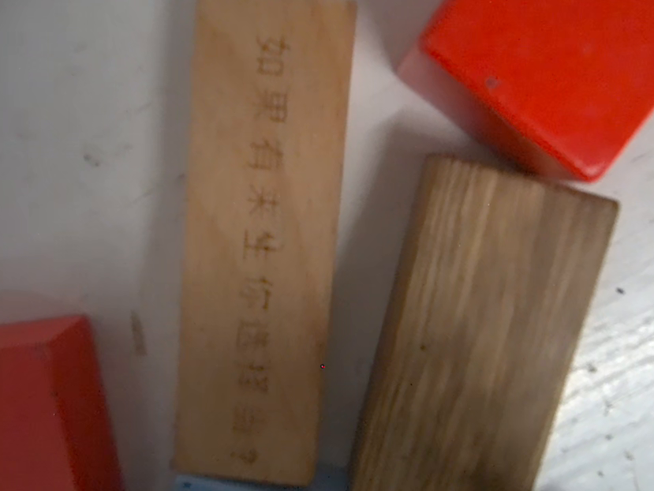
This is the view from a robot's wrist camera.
camera-to-red block at pixel (x=8, y=477) distance: 9.4 cm
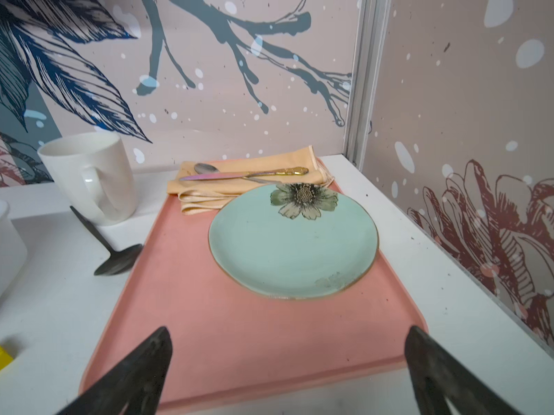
camera-to-green plate at pixel (x=292, y=248) distance: 27.6 cm
